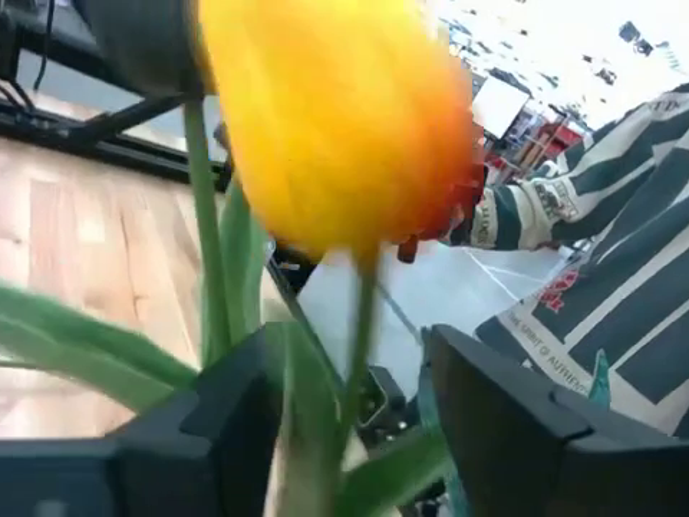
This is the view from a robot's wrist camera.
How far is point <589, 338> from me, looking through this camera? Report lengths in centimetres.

Looks like 62.8 cm.

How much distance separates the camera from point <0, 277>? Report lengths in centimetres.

Maybe 37.3 cm.

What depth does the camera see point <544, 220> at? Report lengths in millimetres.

That's 739 mm.

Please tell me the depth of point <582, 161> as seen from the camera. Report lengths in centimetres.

That's 73.2 cm.

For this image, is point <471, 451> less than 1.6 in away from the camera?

No

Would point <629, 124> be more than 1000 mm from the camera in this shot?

No

